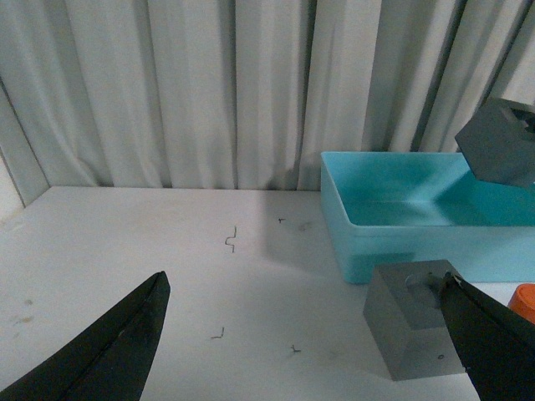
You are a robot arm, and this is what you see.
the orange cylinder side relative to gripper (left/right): right
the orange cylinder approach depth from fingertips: 160 millimeters
